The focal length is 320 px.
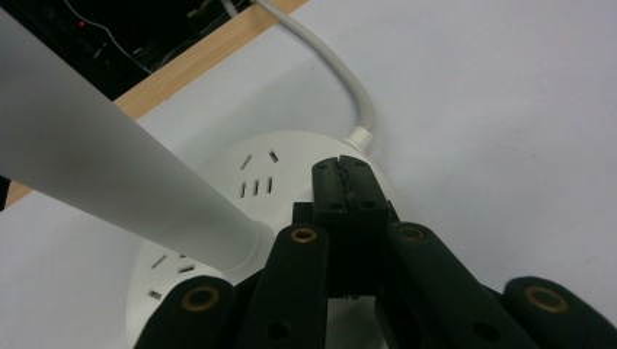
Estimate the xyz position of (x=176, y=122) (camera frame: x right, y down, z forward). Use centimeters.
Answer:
(-9.9, -3.9, 23.7)

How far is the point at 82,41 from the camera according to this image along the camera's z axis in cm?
137.9

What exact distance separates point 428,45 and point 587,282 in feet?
0.448

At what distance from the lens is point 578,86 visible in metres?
0.137

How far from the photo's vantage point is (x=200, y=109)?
0.233 m

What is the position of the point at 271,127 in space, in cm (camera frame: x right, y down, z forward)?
(-2.3, -2.9, 19.5)

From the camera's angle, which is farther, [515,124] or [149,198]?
[515,124]

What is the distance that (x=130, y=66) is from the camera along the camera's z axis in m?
1.524

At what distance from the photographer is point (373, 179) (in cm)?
9.2

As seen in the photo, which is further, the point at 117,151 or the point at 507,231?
the point at 507,231

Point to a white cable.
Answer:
[358,92]

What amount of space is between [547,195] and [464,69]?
0.254 feet

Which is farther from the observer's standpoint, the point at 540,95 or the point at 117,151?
the point at 540,95

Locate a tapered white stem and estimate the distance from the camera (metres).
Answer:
(109, 175), 0.065 metres

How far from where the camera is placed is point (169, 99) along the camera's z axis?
0.848 feet

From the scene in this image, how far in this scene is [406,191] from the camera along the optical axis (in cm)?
14.2

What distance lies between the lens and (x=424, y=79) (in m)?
0.170

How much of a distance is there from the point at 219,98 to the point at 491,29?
17.7 cm

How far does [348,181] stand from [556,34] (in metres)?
0.145
